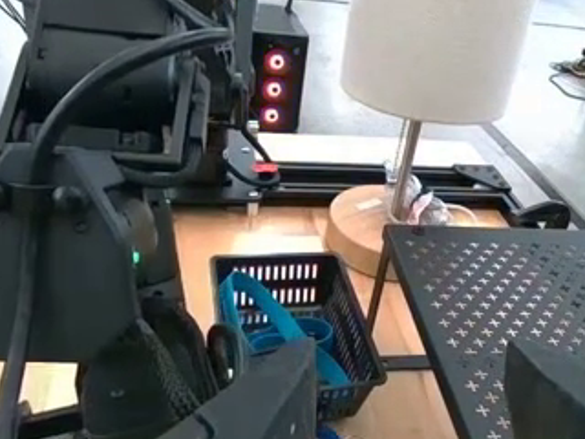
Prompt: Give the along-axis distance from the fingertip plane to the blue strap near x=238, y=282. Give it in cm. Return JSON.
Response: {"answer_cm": 34.5}

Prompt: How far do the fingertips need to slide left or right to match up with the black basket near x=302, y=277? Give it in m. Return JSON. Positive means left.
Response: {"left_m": 0.065}

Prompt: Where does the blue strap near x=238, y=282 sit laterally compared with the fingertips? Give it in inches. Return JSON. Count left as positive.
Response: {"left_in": 4.4}

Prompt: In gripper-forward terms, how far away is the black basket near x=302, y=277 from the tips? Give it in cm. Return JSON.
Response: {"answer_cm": 39.4}

